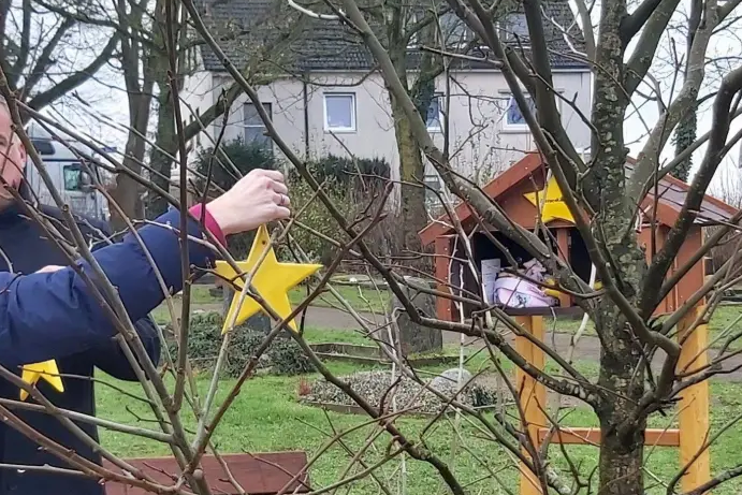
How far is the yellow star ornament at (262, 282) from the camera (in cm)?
166.2
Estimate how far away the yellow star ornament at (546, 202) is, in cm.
303.3
